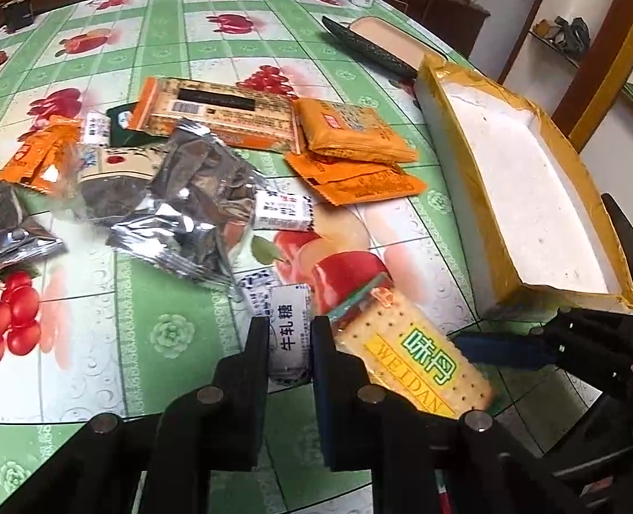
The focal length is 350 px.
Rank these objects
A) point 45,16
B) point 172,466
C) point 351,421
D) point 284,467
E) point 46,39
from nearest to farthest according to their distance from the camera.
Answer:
point 172,466 < point 351,421 < point 284,467 < point 46,39 < point 45,16

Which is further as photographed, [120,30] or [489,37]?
[489,37]

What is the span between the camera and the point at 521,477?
52mm

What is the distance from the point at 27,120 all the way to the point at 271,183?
0.804ft

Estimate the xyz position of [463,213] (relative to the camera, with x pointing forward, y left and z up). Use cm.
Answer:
(23.8, -10.8, 3.0)

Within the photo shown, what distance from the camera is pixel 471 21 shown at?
1.293 m

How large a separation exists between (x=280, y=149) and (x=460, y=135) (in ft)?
0.453

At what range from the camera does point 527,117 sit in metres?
0.377

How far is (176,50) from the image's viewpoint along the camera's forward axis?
0.324 metres

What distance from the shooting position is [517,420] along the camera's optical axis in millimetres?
170

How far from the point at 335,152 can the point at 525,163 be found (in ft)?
0.819

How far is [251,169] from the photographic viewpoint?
203 millimetres

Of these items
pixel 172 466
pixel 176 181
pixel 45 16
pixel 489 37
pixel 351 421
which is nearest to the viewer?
pixel 172 466

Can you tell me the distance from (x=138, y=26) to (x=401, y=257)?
453 mm

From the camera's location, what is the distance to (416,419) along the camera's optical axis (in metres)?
0.072

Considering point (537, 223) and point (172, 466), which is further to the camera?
point (537, 223)

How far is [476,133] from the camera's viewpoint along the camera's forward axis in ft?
1.111

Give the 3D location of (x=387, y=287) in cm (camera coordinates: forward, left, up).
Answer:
(18.2, -3.8, -1.6)

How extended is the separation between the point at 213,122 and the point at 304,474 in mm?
221

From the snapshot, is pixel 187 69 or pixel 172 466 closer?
pixel 172 466

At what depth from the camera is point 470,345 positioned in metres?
0.168

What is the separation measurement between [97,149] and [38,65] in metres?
0.294

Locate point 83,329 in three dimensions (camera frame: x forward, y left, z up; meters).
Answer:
(0.149, 0.119, -0.040)
